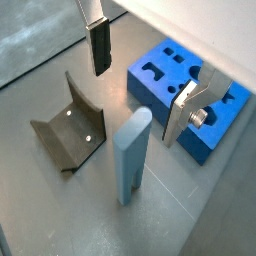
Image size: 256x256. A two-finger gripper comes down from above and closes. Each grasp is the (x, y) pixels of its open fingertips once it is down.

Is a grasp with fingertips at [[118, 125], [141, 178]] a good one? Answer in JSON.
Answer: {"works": true}

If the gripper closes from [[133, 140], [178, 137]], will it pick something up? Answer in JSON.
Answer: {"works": false, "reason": "finger_hits_object"}

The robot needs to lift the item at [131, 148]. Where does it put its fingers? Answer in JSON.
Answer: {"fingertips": [[115, 125], [153, 168]]}

